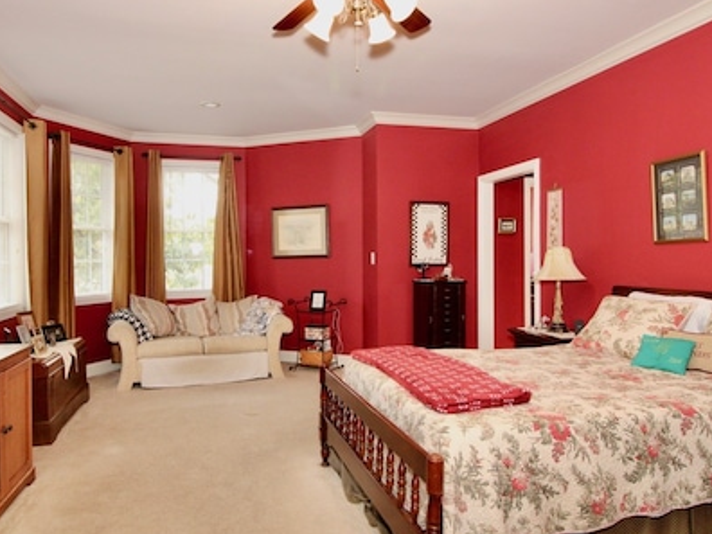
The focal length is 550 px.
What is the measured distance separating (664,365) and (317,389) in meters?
3.19

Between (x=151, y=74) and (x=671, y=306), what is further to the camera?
(x=151, y=74)

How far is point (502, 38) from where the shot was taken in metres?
3.76

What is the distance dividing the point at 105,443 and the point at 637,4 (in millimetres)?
4431

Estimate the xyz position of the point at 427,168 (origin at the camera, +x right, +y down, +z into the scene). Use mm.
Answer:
(738, -1039, 5776)

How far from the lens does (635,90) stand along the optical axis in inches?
153

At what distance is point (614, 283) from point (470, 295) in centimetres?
188

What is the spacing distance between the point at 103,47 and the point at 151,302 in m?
2.75

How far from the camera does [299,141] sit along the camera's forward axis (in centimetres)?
647

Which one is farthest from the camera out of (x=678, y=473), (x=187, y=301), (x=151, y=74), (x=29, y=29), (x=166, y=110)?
(x=187, y=301)

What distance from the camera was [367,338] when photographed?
608 cm

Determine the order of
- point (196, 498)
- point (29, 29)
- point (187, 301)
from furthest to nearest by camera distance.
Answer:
1. point (187, 301)
2. point (29, 29)
3. point (196, 498)

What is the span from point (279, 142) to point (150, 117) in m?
1.51

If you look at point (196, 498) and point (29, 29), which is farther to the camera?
point (29, 29)

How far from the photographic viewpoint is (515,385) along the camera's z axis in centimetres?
239

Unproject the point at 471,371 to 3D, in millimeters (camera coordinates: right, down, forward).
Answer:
(533, 481, 2552)

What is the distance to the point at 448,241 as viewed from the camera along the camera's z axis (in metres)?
5.82

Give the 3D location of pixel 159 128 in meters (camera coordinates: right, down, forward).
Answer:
(-2.24, -1.57, 6.16)

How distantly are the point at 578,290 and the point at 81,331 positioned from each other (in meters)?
4.95

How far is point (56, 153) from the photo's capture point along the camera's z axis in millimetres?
5264

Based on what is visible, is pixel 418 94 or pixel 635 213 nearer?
pixel 635 213

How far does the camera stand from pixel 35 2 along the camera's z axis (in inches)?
123

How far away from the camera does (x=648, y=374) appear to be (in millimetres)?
2721
